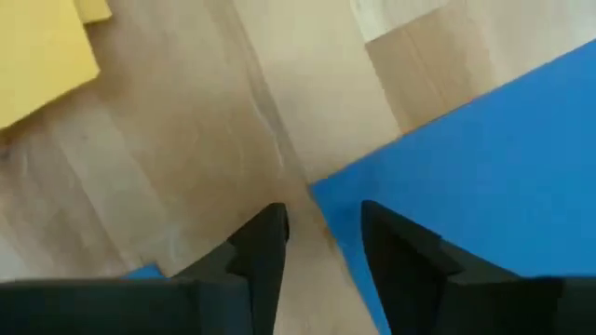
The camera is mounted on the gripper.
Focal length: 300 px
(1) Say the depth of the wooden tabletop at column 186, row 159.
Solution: 9 centimeters
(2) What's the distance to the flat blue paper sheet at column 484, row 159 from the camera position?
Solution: 11 centimeters
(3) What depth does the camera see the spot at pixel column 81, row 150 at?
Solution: 9 centimeters
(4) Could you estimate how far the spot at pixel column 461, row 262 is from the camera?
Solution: 6 centimeters
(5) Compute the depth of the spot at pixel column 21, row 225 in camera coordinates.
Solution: 9 centimeters
